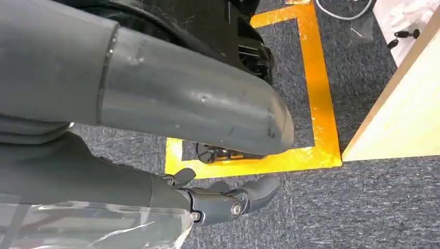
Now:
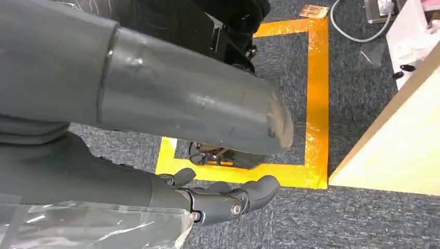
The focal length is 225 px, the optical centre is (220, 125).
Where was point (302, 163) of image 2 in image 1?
[313, 144]
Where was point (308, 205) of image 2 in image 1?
[326, 185]
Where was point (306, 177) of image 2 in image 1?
[319, 158]
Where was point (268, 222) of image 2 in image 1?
[288, 209]
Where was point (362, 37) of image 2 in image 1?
[350, 15]
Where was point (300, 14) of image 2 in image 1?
[285, 2]
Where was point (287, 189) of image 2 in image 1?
[301, 172]
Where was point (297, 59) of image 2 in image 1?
[290, 45]
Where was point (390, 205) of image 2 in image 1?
[408, 171]
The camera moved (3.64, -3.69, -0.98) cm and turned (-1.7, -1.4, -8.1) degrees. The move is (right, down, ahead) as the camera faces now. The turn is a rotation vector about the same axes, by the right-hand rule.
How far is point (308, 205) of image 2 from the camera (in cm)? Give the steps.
Match in image 1: (326, 185)
Lens distortion: small
Without the rotation = (326, 185) rotated by (1.7, 1.4, 8.1) degrees = (323, 193)
Parallax in x = 323 - 308 = 15 px
Pixels from centre = 323 - 220 = 103 px
Depth = (focal length * move right - pixels from centre * move ahead) / parallax = (225 * 3.64 - 103 * (-0.98)) / 15 = (819 - (-100.94)) / 15 = 919.94 / 15 = 61.3 cm
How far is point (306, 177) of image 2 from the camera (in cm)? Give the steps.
Match in image 1: (319, 158)
Lens distortion: small
Without the rotation = (319, 158) rotated by (1.7, 1.4, 8.1) degrees = (320, 166)
Parallax in x = 320 - 306 = 14 px
Pixels from centre = 320 - 220 = 100 px
Depth = (focal length * move right - pixels from centre * move ahead) / parallax = (225 * 3.64 - 100 * (-0.98)) / 14 = (819 - (-98)) / 14 = 917 / 14 = 65.5 cm
